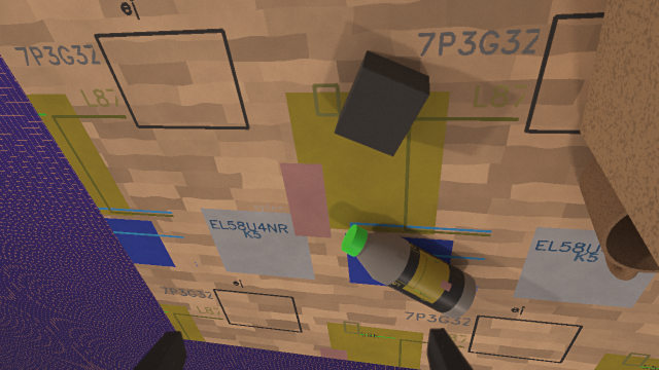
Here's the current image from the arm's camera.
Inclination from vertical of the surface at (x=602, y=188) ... 4°
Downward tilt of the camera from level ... 49°
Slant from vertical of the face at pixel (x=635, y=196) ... 0°
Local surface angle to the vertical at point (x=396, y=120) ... 90°
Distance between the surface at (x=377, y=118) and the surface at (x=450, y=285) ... 20 cm
